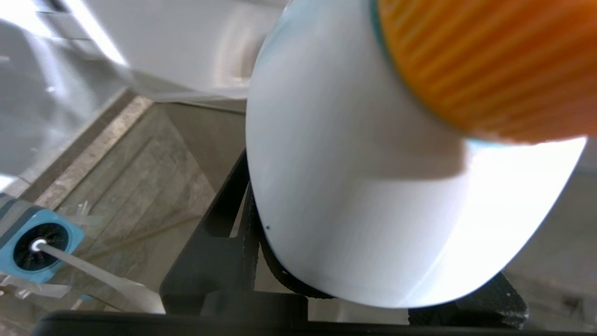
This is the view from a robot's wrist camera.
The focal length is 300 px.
deeper object, the spot at (x=44, y=101) vs the spot at (x=60, y=227): spot at (x=44, y=101)
sensor-to-spot at (x=43, y=246) distance (m): 0.434
the spot at (x=41, y=248) depth (from camera) (m): 0.432
